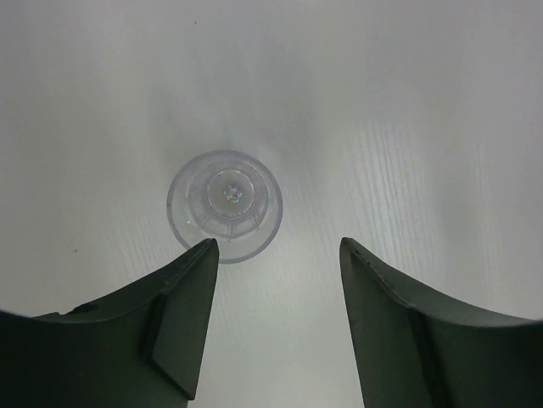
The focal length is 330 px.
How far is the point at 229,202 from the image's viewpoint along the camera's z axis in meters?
0.250

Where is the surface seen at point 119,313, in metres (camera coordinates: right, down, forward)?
(-0.033, 0.023, 0.069)

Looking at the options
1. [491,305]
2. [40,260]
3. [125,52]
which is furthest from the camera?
[491,305]

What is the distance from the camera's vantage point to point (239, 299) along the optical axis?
264 mm

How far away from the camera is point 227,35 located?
0.755ft

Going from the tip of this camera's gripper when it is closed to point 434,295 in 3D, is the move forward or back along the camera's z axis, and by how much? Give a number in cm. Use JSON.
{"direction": "back", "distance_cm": 6.6}

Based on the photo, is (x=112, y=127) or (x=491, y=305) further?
(x=491, y=305)

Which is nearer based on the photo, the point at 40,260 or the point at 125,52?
the point at 125,52

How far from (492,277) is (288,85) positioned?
232mm

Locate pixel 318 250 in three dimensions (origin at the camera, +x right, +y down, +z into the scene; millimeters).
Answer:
(34, 36, 262)

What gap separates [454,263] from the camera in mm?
273

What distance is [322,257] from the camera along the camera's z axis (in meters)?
0.263

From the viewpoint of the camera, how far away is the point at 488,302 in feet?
0.923

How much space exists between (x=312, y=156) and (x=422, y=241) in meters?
0.114

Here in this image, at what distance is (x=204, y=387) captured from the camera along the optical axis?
27.6 centimetres

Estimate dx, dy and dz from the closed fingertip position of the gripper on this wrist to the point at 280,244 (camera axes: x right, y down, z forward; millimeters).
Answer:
(3, 12, 110)

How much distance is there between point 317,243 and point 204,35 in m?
0.172

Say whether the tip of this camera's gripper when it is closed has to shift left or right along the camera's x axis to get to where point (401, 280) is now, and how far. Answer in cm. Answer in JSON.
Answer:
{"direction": "right", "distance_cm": 3.5}

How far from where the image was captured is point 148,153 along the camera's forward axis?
24.0 centimetres

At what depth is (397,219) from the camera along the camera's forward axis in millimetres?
262

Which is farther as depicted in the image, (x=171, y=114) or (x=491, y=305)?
(x=491, y=305)

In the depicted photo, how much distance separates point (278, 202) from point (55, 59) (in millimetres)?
184

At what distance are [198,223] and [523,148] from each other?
0.862 ft

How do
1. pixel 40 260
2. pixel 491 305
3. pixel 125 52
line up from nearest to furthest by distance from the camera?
pixel 125 52 → pixel 40 260 → pixel 491 305

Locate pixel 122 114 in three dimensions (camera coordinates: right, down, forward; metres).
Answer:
(-0.109, -0.064, 0.234)

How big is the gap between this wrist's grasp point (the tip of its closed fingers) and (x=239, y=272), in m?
0.120

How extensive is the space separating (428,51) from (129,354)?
267 mm
